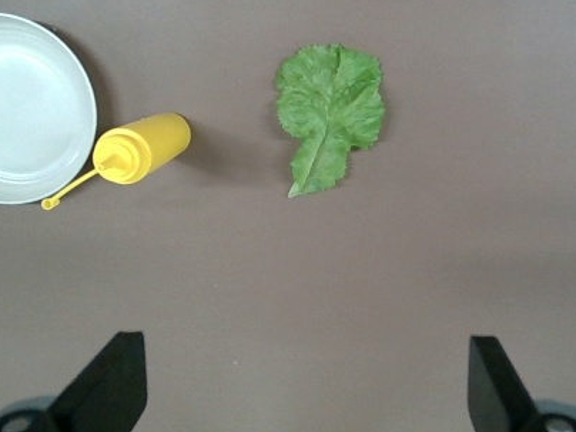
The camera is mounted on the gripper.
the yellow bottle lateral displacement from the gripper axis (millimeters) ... 158 to the left
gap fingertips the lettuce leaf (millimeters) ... 416
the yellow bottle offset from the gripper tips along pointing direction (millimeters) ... 297
